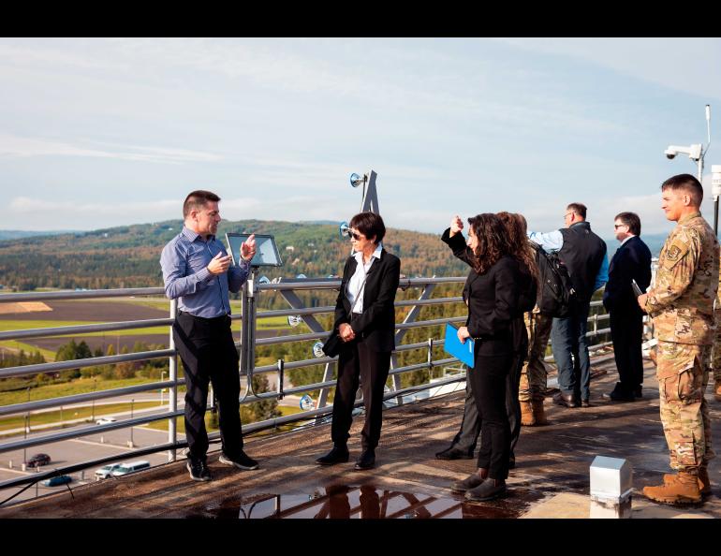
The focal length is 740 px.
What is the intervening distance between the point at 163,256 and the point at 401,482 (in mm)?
2239

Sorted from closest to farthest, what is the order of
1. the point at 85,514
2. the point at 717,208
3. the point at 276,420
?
the point at 85,514 → the point at 276,420 → the point at 717,208

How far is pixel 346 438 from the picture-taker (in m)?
5.61

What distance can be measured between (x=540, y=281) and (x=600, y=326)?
38205 millimetres

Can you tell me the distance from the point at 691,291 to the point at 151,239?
69389 millimetres

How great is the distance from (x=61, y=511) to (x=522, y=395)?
4186mm

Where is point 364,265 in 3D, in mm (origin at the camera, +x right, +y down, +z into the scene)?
(32, -95, 5586)

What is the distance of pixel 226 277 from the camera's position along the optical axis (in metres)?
5.31

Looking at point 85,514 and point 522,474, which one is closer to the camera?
point 85,514

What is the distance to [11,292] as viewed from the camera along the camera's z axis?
4434mm

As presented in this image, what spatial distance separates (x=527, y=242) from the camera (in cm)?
506

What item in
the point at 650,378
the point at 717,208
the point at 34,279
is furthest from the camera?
the point at 34,279

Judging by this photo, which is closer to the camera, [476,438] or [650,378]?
[476,438]

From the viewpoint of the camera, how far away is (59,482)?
4.59m

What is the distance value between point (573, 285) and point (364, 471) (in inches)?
135

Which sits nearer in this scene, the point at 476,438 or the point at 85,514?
the point at 85,514

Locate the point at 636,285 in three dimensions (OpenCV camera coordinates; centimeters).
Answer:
(193, 6, 520)

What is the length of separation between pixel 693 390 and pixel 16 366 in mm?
4154

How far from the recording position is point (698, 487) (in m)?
4.66

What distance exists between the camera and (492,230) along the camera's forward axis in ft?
15.3

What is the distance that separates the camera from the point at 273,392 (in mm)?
6348

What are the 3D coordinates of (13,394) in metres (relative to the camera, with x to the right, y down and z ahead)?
(-28.14, 9.46, 60.34)

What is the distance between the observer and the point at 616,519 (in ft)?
12.9
